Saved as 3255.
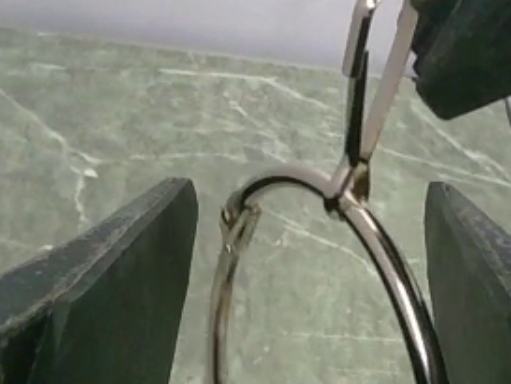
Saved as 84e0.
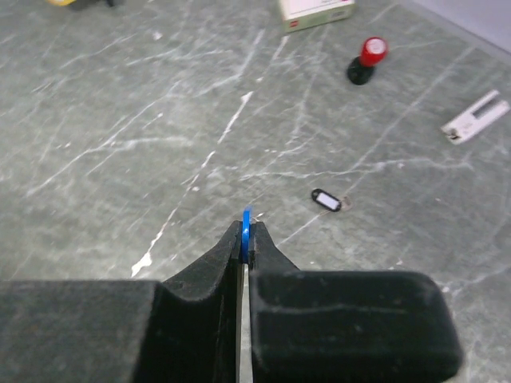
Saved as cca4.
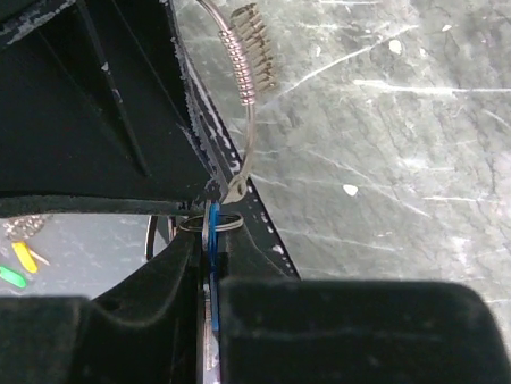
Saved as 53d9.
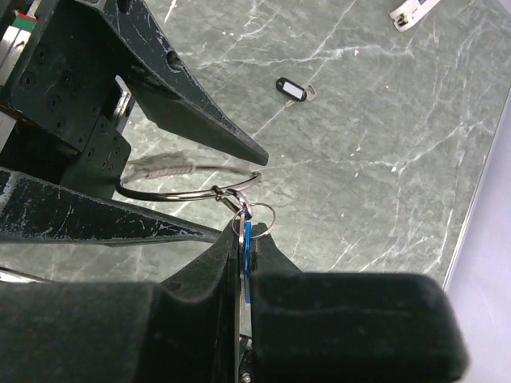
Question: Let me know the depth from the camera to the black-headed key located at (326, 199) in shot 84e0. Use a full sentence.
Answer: The distance from the camera to the black-headed key located at (326, 199) in shot 84e0 comes out to 46.8 cm.

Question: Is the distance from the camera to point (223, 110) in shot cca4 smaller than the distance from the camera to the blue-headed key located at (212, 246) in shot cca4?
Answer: no

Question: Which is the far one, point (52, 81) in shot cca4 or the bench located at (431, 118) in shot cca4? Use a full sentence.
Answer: Of point (52, 81) in shot cca4 and the bench located at (431, 118) in shot cca4, the one sitting further away is the bench located at (431, 118) in shot cca4.

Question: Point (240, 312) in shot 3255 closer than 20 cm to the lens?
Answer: no

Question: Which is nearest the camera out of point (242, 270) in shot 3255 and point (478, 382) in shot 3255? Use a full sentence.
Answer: Comparing how far point (242, 270) in shot 3255 and point (478, 382) in shot 3255 are from the camera, the nearer is point (478, 382) in shot 3255.

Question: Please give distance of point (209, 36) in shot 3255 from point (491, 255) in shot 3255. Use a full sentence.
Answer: The distance of point (209, 36) in shot 3255 from point (491, 255) in shot 3255 is about 65.6 cm.

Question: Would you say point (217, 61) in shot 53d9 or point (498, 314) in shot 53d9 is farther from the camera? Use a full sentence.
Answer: Seen from the camera, of point (217, 61) in shot 53d9 and point (498, 314) in shot 53d9 the further one is point (498, 314) in shot 53d9.

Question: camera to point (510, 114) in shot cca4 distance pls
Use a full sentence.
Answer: The camera sees point (510, 114) in shot cca4 at a depth of 26.1 cm.

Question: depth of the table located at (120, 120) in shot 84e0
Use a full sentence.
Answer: From where the picture was taken, the table located at (120, 120) in shot 84e0 is about 47.9 cm away.

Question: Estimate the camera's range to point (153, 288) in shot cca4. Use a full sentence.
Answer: Seen from the camera, point (153, 288) in shot cca4 lies at a depth of 8.9 cm.

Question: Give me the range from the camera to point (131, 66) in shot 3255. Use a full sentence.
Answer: The distance from the camera to point (131, 66) in shot 3255 is 65.7 cm.

